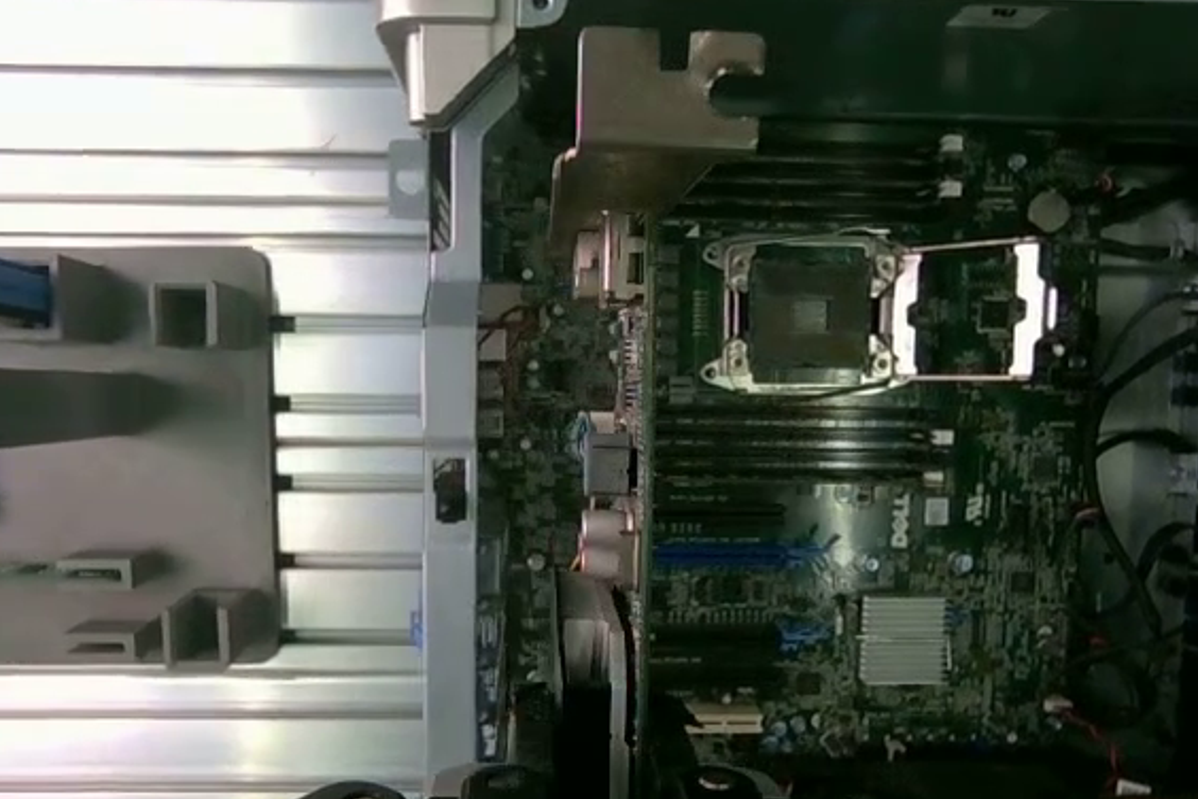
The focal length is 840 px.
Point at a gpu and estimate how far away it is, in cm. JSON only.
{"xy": [595, 749], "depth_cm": 13.3}
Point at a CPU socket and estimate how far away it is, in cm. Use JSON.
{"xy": [801, 313], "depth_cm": 39.9}
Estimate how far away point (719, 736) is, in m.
0.41
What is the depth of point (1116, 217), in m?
0.41
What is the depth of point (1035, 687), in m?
0.42
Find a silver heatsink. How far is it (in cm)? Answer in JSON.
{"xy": [903, 638], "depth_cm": 41.1}
